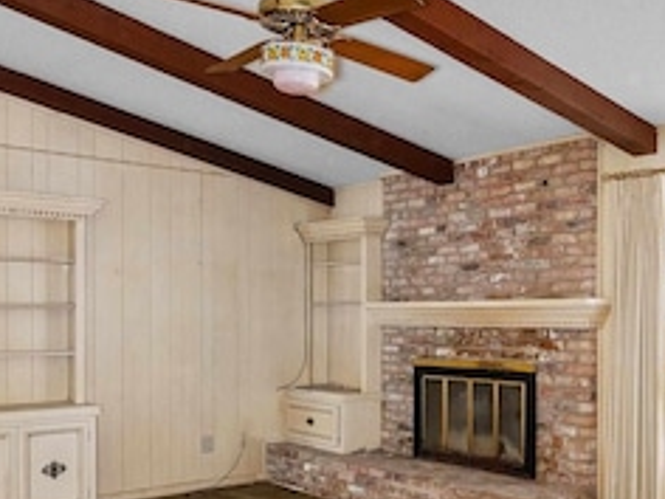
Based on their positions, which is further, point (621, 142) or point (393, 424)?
point (393, 424)

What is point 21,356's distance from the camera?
6.37m

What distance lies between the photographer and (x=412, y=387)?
6624 mm

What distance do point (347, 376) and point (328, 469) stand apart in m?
1.10

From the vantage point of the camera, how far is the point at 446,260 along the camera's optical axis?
21.3ft

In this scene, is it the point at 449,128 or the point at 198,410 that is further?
the point at 198,410

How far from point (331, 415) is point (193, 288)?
5.05 feet

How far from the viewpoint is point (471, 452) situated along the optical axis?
6.12 m

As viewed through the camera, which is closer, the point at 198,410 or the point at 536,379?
the point at 536,379

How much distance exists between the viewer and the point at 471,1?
13.0ft

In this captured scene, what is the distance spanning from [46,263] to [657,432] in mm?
4444

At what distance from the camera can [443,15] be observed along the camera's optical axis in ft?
13.0

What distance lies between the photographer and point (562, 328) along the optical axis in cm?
548

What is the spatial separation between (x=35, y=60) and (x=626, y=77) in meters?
3.89

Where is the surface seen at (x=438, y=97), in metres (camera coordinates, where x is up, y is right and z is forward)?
(0.93, 0.67, 5.23)

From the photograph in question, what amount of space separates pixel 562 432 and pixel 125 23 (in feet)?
12.0

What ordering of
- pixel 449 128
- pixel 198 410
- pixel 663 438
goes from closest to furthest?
pixel 663 438
pixel 449 128
pixel 198 410

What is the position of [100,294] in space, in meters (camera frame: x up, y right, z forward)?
(-0.36, -1.73, 6.71)

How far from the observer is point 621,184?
516 centimetres

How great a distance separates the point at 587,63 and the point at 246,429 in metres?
4.41

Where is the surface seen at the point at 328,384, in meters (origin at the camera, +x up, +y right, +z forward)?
(-1.22, -0.01, 7.55)

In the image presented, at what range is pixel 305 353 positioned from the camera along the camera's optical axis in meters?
7.75

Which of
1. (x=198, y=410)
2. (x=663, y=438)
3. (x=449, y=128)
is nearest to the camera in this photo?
(x=663, y=438)
